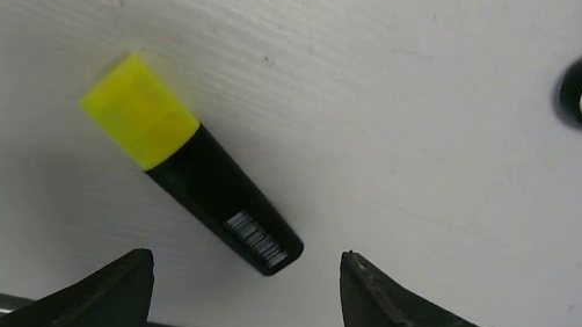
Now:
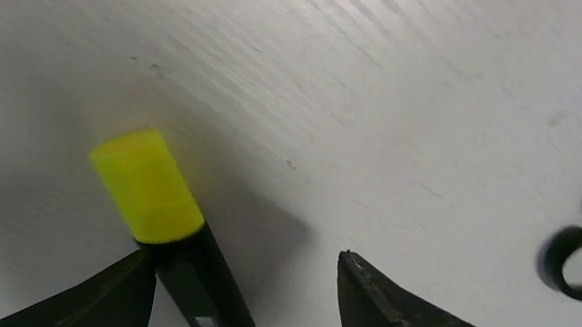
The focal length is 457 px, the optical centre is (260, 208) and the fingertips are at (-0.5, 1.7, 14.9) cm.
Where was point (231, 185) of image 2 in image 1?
[217, 88]
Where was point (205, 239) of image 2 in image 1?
[205, 137]
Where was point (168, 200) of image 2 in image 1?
[157, 114]
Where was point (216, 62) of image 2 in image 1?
out of view
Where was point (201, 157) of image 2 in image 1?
[181, 69]
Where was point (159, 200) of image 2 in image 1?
[149, 118]
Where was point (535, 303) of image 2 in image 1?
[557, 149]
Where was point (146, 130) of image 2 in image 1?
[126, 58]
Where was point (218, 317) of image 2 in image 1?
[246, 210]
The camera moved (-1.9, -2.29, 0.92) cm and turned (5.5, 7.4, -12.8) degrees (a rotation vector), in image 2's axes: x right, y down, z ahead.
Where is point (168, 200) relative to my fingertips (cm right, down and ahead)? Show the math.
Match in image 1: (157, 114)
Lens distortion: small
Without the rotation = (157, 114) rotated by (-5.5, -7.4, 12.8) degrees = (115, 129)
Disparity in y = 129 - 200 = -71 px
Pixels from centre = 129 - 208 = -79 px
Depth = (focal length * move down - pixels from centre * move ahead) / disparity = (457 * (-2.29) - (-79) * 0.92) / (-71) = (-1046.53 - (-72.68)) / (-71) = -973.85 / (-71) = 13.7 cm
Right of the camera = (x - centre x) * depth / focal length = (168 - 260) * 13.7 / 457 = -2.8 cm
Down from the camera = (y - centre y) * depth / focal length = (200 - 208) * 13.7 / 457 = -0.2 cm
Offset = (right, down, depth) - fingertips = (-2.8, -0.2, 13.7) - (-0.5, 1.7, 14.9) = (-2.3, -1.9, -1.2) cm
If I closed now, would that point be between the fingertips? no
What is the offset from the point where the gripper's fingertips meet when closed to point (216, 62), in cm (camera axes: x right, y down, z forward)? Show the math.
Match in image 1: out of view, so can't triangulate
Estimated depth ≈ 13.9 cm
Right of the camera = (x - centre x) * depth / focal length = (216 - 260) * 13.9 / 457 = -1.3 cm
Down from the camera = (y - centre y) * depth / focal length = (62 - 208) * 13.9 / 457 = -4.4 cm
Offset = (right, down, depth) - fingertips = (-1.3, -4.4, 13.9) - (-0.5, 1.7, 14.9) = (-0.8, -6.1, -1.0) cm
If I closed now, would that point be between the fingertips? no
